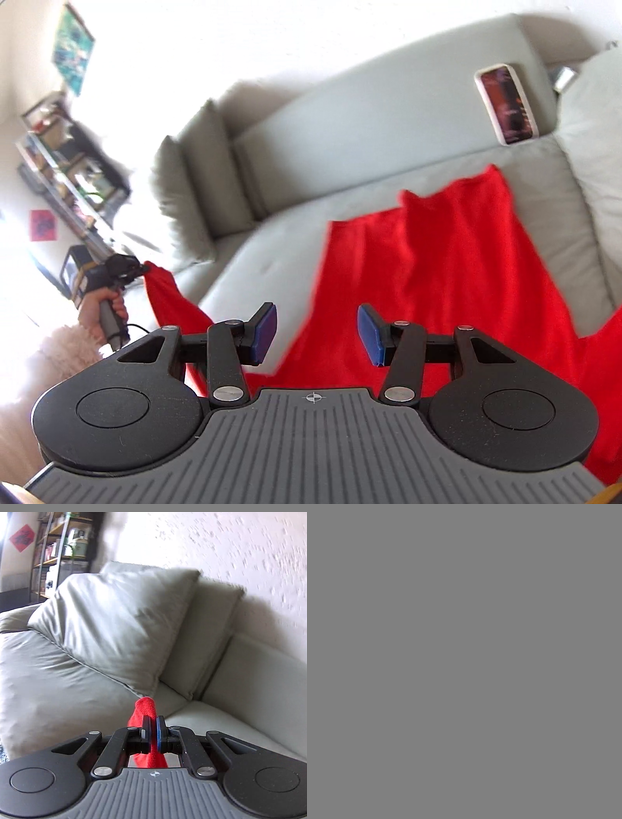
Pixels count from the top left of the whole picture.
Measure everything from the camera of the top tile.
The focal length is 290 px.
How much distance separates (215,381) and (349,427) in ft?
0.110

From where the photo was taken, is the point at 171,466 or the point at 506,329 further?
the point at 506,329

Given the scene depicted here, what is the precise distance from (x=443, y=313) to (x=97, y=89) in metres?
1.714

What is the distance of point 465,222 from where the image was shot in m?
0.382

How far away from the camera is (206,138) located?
852 millimetres

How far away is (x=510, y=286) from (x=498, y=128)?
1.189 feet

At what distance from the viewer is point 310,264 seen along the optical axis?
21.56 inches

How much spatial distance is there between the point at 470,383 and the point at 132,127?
1.596 meters

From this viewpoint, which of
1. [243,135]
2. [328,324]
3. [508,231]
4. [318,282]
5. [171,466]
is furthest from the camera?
[243,135]

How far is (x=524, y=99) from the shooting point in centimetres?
39.4

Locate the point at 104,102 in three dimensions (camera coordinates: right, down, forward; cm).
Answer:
(-110.9, -74.9, 106.9)

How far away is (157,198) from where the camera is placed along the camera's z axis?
2.827ft

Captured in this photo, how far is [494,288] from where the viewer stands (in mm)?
282

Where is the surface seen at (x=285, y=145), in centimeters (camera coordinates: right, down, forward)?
(-9.1, -28.6, 78.7)

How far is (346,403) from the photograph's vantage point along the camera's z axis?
2.15 inches

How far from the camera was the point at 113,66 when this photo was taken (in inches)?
34.33

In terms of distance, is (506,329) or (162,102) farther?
(162,102)
